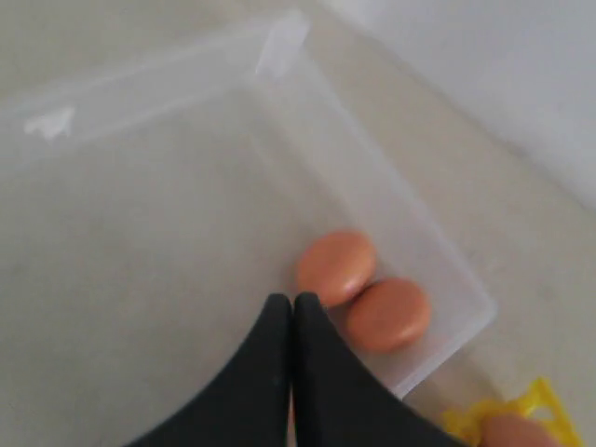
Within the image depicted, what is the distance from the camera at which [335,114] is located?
38.1 centimetres

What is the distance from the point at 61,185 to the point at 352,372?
27.2 centimetres

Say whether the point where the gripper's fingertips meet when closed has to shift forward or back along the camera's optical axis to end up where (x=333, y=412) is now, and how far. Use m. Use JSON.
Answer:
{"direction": "back", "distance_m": 0.052}

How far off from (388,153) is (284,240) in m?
0.123

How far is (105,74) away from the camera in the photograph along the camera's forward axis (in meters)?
0.335

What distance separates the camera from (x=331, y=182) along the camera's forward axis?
352 mm

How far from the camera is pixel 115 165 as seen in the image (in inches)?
12.26

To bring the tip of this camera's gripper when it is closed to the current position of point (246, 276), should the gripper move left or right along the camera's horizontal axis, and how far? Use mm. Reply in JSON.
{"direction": "left", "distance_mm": 33}

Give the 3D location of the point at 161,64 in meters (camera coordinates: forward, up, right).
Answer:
(0.352, 0.107, -0.103)

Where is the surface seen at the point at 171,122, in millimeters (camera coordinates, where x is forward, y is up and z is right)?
(336, 60, -91)

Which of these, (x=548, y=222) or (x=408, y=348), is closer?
(x=408, y=348)

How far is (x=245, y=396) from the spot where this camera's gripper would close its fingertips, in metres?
0.048

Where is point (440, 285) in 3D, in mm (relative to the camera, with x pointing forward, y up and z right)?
(344, -60, 107)

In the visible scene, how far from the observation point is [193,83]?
353 mm

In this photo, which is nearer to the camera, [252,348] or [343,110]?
[252,348]

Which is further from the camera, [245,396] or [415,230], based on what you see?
[415,230]

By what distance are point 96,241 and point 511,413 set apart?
0.881 feet

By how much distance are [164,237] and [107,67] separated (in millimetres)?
137

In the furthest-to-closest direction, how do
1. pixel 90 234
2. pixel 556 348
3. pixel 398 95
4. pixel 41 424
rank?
pixel 398 95 > pixel 556 348 > pixel 90 234 > pixel 41 424

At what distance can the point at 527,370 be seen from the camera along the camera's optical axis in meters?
0.336

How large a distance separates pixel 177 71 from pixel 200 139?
0.060m

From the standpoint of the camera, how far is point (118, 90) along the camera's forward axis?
33.2 centimetres

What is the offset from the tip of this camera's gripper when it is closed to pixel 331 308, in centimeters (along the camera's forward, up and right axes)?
(17.6, -3.5, 2.3)

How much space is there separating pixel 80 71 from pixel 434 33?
276 mm

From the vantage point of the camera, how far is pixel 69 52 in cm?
33.6

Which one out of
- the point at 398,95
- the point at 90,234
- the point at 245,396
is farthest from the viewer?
the point at 398,95

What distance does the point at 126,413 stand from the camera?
259 millimetres
